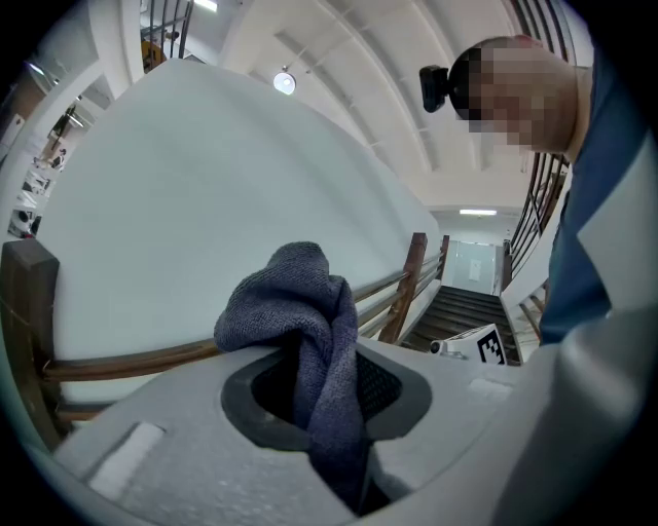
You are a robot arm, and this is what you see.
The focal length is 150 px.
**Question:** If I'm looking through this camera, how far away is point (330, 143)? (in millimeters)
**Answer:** 686 millimeters

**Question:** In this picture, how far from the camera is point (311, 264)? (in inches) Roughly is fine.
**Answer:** 4 inches

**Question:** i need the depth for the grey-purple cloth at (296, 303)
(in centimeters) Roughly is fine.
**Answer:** 9 centimeters

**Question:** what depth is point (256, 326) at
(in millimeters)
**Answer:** 78 millimeters

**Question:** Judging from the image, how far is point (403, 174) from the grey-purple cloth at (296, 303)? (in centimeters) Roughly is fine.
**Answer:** 603 centimeters

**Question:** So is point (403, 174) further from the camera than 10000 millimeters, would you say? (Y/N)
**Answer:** N

